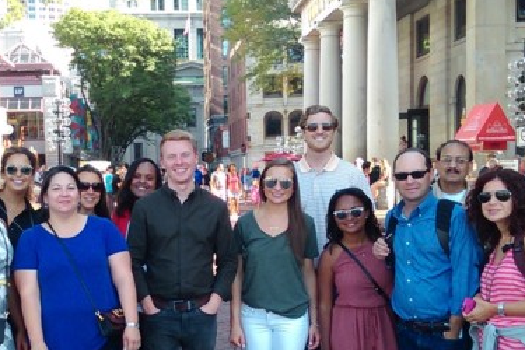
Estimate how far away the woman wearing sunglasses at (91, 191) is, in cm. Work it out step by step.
Edges: (87, 164), (96, 216)
True span ~ 34.2 cm
Span in pixels = sqrt((96 - 87)**2 + (216 - 164)**2) = 53 px
Focal length ~ 990 px
Depth = focal length * true span / span in pixels = 990 * 34.2 / 53 = 638.8 cm
